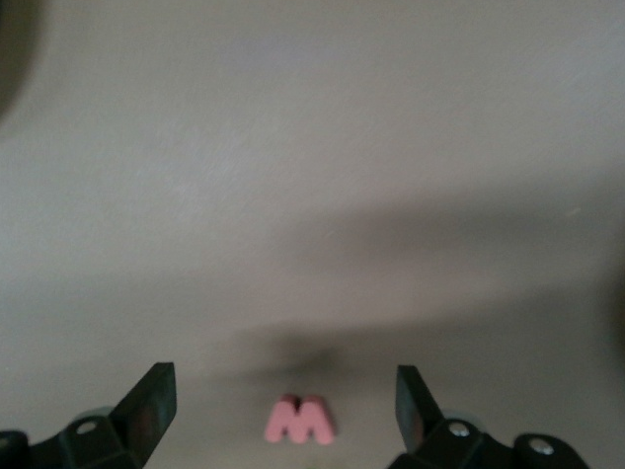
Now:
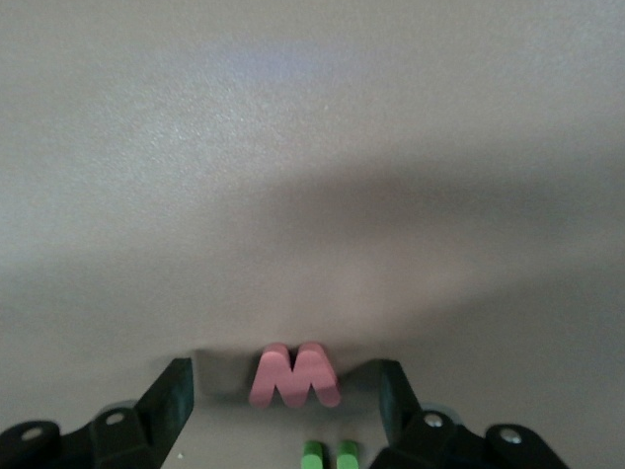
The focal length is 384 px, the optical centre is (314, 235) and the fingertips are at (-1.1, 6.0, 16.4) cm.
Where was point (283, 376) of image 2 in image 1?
[290, 419]
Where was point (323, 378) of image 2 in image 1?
[321, 422]
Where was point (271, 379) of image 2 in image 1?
[280, 422]
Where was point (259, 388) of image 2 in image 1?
[271, 428]
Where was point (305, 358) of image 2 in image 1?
[308, 407]
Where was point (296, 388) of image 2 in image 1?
[300, 429]
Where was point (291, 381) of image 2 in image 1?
[296, 423]
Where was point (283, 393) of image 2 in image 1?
[290, 432]
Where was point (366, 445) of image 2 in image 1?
out of view
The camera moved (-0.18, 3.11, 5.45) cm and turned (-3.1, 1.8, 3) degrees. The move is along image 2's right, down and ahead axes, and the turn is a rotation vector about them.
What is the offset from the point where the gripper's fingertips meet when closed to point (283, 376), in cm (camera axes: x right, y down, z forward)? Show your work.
Match in image 1: (290, 419)
Lens distortion: small
Without the rotation = (290, 419) rotated by (3.1, -1.8, -3) degrees = (288, 396)
Shift in y = 396 − 376 = 20 px
Pixels from centre = 396 − 235 = 161 px
Depth = (focal length × move down − pixels from centre × move ahead) / shift = (384 × 3.11 − 161 × 5.45) / 20 = (1194.24 − 877.45) / 20 = 316.79 / 20 = 15.8 cm
Right of the camera = (x − centre x) × depth / focal length = (283 − 314) × 15.8 / 384 = -1.3 cm
Down from the camera = (y − centre y) × depth / focal length = (376 − 235) × 15.8 / 384 = 5.8 cm
From the fingertips = (right, down, depth) − fingertips = (-1.3, 5.8, 15.8) − (-1.1, 6.0, 16.4) = (-0.2, -0.2, -0.6) cm
Between the fingers? yes
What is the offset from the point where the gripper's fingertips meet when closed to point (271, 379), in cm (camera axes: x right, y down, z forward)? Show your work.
Match in image 1: (280, 422)
Lens distortion: small
Without the rotation = (280, 422) rotated by (3.1, -1.8, -3) degrees = (278, 399)
Shift in y = 399 − 379 = 20 px
Pixels from centre = 399 − 235 = 164 px
Depth = (focal length × move down − pixels from centre × move ahead) / shift = (384 × 3.11 − 164 × 5.45) / 20 = (1194.24 − 893.8) / 20 = 300.44 / 20 = 15.0 cm
Right of the camera = (x − centre x) × depth / focal length = (271 − 314) × 15.0 / 384 = -1.7 cm
Down from the camera = (y − centre y) × depth / focal length = (379 − 235) × 15.0 / 384 = 5.6 cm
From the fingertips = (right, down, depth) − fingertips = (-1.7, 5.6, 15.0) − (-1.1, 6.0, 16.4) = (-0.6, -0.4, -1.4) cm
Between the fingers? yes
